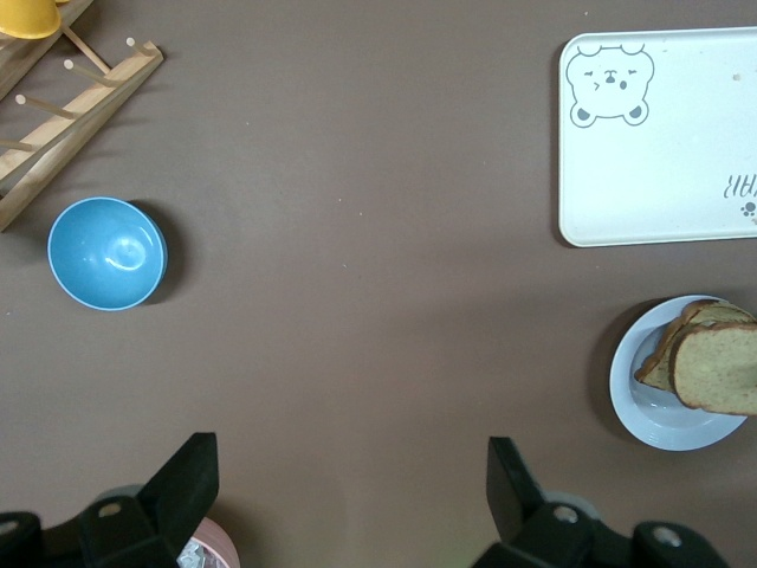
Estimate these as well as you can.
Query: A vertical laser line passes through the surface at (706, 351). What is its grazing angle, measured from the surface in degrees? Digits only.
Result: 72
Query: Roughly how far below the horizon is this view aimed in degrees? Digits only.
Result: 82
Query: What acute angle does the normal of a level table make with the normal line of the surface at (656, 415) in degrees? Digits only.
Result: 14
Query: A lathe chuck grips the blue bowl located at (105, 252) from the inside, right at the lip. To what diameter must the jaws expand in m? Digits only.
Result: 0.124
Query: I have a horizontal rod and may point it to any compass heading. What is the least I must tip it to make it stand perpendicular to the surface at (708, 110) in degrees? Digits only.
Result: 90
